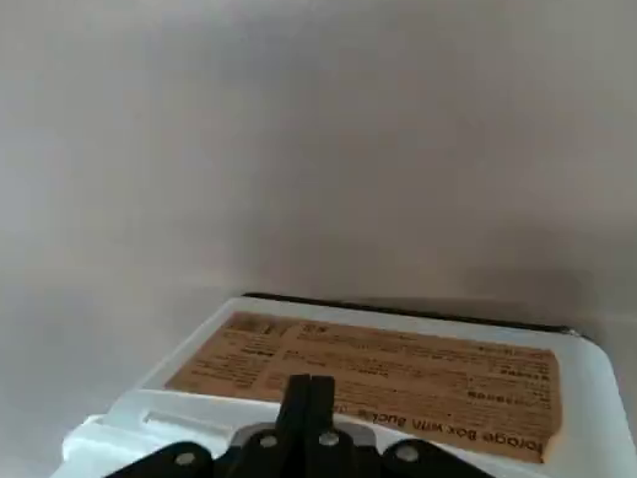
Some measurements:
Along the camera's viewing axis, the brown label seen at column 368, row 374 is 195 millimetres out.
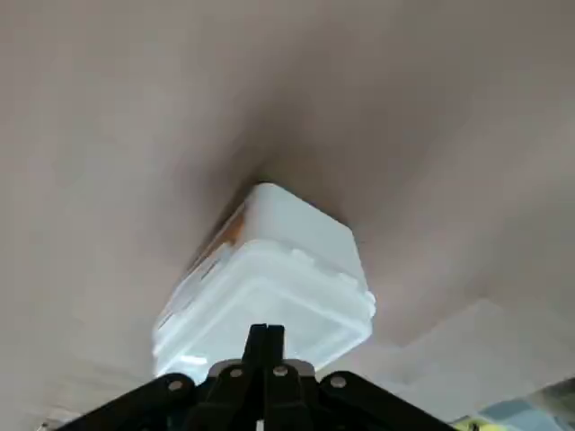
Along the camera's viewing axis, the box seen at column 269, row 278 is 276 millimetres out.
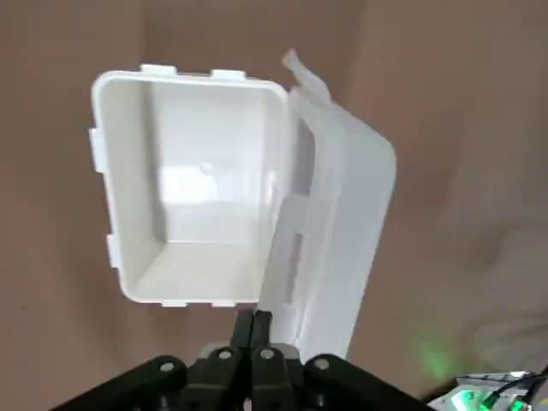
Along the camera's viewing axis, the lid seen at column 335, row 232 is 140 millimetres out.
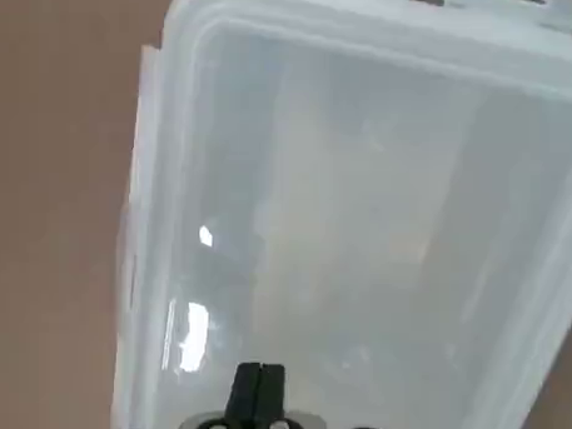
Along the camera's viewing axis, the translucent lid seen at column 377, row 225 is 286 millimetres out.
